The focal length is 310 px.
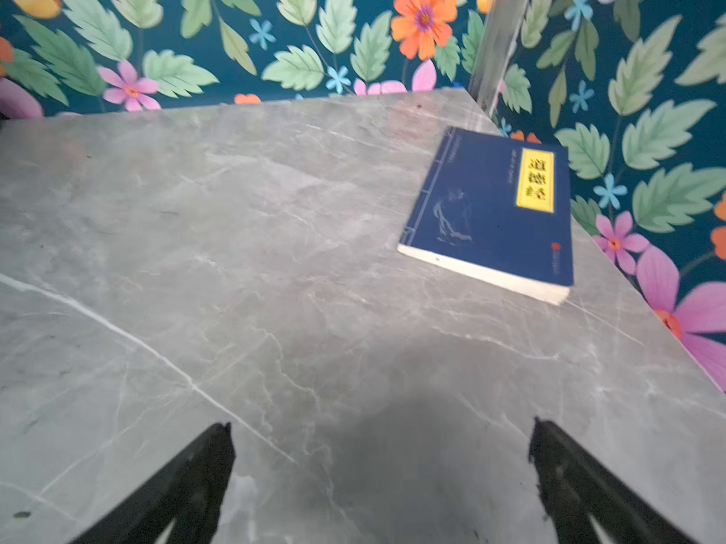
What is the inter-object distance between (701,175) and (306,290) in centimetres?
32.2

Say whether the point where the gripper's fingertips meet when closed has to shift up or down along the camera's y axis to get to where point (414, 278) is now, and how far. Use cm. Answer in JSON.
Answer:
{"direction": "up", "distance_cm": 4.3}

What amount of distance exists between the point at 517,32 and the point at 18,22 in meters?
0.564

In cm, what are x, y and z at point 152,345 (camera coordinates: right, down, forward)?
(-13.4, 4.4, 20.6)

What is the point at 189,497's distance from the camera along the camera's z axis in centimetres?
7.9

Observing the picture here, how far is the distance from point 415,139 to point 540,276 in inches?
8.20

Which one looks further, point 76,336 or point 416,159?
point 416,159

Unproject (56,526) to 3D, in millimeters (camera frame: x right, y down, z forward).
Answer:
(-143, 111, 156)

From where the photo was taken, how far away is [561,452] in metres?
0.075

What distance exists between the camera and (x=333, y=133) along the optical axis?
352 millimetres

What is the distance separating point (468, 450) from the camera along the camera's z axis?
0.171 meters

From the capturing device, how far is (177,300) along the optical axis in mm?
225

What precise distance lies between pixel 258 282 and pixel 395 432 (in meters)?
0.137

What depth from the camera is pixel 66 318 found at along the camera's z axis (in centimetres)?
21.7

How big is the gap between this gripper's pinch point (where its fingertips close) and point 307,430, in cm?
9.6

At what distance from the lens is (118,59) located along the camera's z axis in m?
0.363

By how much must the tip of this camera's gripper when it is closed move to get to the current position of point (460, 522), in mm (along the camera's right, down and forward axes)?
(44, 69, 57)

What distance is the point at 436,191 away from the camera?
0.280 m

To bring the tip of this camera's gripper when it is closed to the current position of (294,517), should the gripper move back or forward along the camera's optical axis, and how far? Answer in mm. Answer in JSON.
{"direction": "forward", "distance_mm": 60}

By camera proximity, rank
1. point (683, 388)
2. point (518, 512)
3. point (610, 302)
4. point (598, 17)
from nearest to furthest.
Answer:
point (518, 512) < point (683, 388) < point (610, 302) < point (598, 17)

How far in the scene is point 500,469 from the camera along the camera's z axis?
165 mm

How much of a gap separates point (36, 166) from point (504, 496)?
1.514ft

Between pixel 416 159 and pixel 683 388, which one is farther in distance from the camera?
pixel 416 159

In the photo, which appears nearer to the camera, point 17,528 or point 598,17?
point 17,528

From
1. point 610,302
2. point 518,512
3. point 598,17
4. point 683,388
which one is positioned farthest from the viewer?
point 598,17

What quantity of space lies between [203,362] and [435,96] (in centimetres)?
40.0

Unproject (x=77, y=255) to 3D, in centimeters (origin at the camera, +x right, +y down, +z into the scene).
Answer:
(-21.8, -1.3, 24.7)
